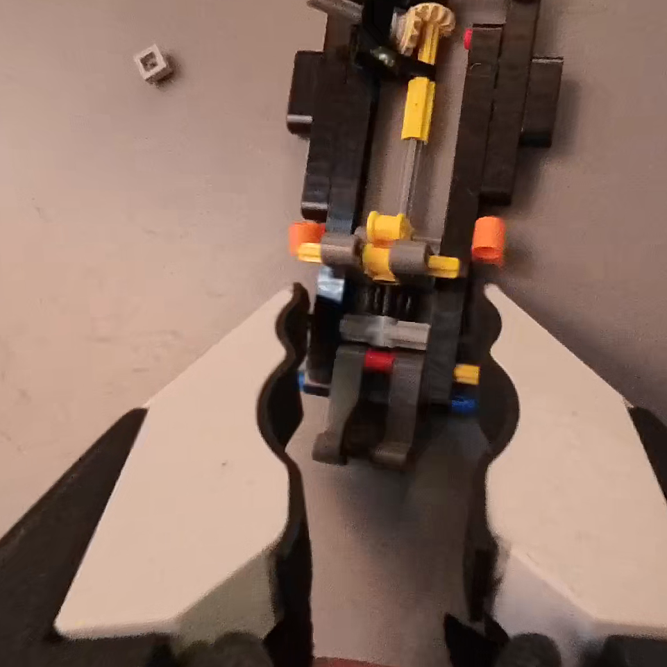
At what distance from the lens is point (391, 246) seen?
126mm

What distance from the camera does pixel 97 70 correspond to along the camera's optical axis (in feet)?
0.602

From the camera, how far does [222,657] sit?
0.192 ft

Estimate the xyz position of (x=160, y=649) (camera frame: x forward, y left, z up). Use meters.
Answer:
(0.062, 0.018, -0.035)

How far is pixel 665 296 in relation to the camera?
139 mm

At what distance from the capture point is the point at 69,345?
18.0 cm

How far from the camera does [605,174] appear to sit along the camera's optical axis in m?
0.145

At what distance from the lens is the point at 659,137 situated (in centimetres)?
14.2

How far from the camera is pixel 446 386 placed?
0.455 feet

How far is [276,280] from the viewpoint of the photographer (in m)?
0.166
